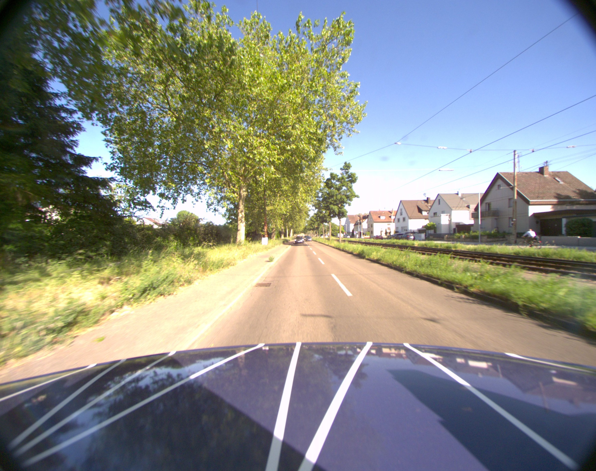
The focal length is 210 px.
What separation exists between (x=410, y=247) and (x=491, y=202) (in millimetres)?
20425

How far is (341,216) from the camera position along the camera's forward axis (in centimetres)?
2833

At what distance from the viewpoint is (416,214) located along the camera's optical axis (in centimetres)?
5965

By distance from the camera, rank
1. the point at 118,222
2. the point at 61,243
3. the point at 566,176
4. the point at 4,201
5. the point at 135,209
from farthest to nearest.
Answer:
1. the point at 566,176
2. the point at 135,209
3. the point at 118,222
4. the point at 61,243
5. the point at 4,201

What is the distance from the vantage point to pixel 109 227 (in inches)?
439

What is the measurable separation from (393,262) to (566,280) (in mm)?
5980

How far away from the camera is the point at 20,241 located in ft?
24.0

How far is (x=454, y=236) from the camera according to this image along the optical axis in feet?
113

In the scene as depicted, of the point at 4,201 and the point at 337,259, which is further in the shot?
the point at 337,259

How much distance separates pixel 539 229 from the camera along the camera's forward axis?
2798cm

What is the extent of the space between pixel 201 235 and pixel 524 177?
4625 cm

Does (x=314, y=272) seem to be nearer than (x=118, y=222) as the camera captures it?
Yes

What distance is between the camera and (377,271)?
1025cm

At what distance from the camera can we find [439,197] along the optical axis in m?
46.2

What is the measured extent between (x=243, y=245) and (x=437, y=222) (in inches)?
1730

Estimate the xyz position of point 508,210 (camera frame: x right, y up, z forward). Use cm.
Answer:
(3073, 396, 3074)

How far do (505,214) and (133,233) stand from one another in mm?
44909

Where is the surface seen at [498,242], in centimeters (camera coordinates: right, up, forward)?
(2676, -69, 2807)

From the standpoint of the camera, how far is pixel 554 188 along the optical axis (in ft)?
98.0

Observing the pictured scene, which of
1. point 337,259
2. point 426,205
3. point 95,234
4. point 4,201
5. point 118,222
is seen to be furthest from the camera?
point 426,205

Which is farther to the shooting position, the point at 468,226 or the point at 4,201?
the point at 468,226

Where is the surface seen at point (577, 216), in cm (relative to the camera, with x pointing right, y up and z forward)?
(3258, 248, 2447)

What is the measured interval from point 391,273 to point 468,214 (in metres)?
44.9
